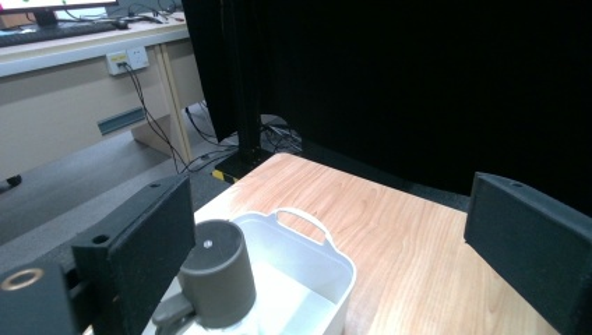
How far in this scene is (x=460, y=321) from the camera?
0.369 meters

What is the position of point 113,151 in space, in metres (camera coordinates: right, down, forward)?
(-1.170, -0.104, 1.930)

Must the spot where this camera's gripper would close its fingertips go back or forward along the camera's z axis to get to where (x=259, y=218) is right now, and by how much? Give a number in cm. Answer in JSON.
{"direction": "forward", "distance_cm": 28.9}

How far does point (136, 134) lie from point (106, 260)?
2.226 metres

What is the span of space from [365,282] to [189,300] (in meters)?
0.262

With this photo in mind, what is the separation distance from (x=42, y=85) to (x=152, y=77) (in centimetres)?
43.7

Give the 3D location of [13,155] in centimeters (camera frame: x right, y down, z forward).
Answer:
(-106.6, -4.5, 113.2)

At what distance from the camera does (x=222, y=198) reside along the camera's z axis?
0.574 meters

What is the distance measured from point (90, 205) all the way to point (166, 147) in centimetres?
51.9

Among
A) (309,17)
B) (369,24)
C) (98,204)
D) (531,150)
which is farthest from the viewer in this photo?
(98,204)

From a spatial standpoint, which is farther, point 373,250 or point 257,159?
point 257,159

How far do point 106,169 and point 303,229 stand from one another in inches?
66.49

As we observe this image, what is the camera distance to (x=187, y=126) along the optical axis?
7.000 ft

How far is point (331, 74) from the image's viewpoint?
1248 millimetres

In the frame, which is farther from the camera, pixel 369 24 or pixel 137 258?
pixel 369 24

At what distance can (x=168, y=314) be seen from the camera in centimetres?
22.6

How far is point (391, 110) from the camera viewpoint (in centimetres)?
113.4

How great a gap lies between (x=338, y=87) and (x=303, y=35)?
25.8cm

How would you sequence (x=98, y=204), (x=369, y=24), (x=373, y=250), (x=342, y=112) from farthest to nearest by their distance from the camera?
(x=98, y=204)
(x=342, y=112)
(x=369, y=24)
(x=373, y=250)

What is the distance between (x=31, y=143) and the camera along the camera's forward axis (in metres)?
1.162

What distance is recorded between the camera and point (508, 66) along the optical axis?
814 mm

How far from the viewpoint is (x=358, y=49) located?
110.6 cm

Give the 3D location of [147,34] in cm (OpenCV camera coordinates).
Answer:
(-67.1, -60.1, 135.4)

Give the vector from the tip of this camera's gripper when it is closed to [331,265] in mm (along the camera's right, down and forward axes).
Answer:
(32, 108, 243)

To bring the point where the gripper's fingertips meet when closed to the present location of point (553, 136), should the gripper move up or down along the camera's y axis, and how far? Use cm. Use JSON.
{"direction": "up", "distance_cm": 9.4}

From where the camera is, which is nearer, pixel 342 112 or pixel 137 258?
pixel 137 258

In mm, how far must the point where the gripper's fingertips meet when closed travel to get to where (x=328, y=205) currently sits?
447
